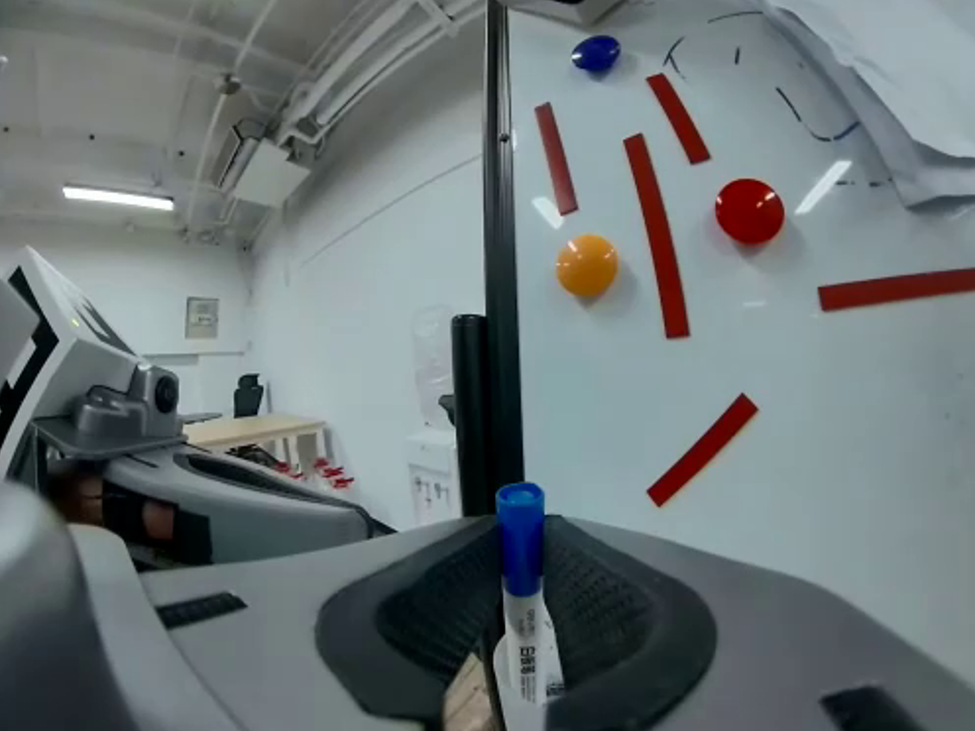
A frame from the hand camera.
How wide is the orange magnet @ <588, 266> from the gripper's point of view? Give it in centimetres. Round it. 3 centimetres
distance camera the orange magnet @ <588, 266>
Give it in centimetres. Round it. 13 centimetres
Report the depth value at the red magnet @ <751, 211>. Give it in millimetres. 95 millimetres
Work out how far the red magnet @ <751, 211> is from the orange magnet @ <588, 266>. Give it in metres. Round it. 0.07 metres
